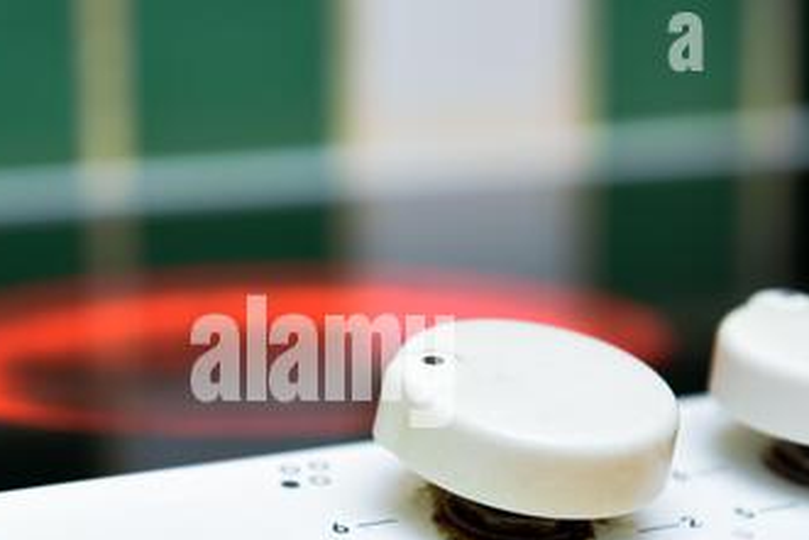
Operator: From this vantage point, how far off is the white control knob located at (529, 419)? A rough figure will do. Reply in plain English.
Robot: Close to 14in.
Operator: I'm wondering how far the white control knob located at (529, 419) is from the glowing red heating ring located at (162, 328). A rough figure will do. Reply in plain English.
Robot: Roughly 8in in a straight line.
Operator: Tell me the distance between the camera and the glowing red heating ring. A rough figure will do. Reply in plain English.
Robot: About 22in.
